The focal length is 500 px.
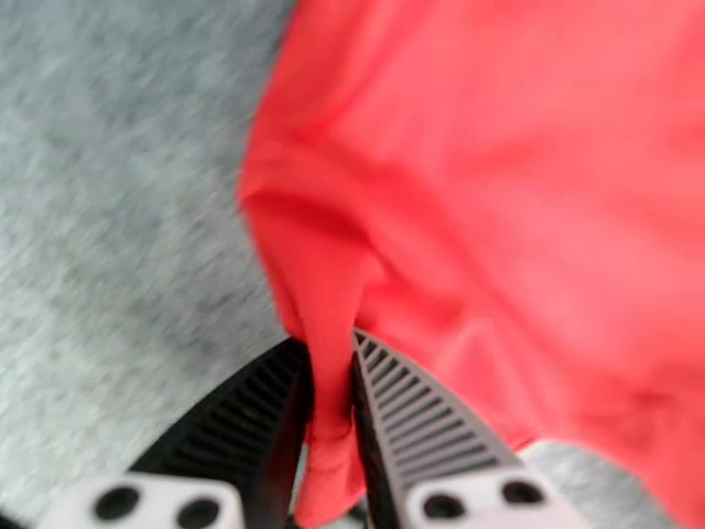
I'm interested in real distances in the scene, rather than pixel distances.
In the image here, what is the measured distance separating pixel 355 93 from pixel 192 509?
11.7 cm

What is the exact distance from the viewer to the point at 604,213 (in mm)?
156

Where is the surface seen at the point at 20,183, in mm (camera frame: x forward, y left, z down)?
(163, 109, -27)

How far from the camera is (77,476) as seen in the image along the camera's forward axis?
196mm

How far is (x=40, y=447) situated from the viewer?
0.631 ft

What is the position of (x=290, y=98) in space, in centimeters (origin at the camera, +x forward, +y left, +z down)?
(14.9, 1.9, -5.0)

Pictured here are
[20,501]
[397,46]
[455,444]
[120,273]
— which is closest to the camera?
[455,444]

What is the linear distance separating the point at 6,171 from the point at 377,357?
0.451ft

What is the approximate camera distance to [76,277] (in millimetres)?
172

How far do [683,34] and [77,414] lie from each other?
23.8 centimetres

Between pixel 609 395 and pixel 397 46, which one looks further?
pixel 609 395

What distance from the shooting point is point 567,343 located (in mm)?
170

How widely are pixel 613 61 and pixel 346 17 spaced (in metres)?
0.078

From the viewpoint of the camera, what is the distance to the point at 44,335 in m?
0.179

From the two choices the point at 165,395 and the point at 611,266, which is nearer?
the point at 611,266

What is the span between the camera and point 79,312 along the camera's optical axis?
0.577 ft

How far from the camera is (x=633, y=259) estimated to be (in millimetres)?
160

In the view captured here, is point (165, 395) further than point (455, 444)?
Yes

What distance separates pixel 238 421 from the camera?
3.68 inches

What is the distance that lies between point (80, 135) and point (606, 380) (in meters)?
0.194

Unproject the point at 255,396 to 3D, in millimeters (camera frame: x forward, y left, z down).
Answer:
(101, 20, 27)

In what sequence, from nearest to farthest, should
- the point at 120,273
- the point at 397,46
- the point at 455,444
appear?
1. the point at 455,444
2. the point at 397,46
3. the point at 120,273

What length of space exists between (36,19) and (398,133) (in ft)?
0.372
